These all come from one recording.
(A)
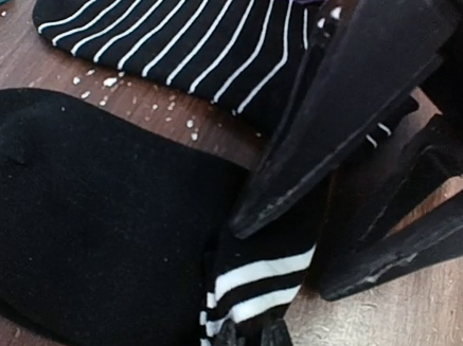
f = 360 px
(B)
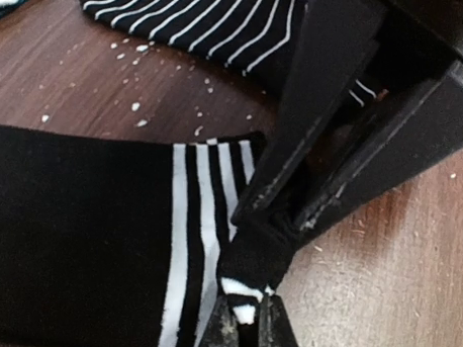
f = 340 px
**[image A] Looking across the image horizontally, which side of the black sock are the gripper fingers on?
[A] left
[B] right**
[B]

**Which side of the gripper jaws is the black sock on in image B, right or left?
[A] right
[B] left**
[B]

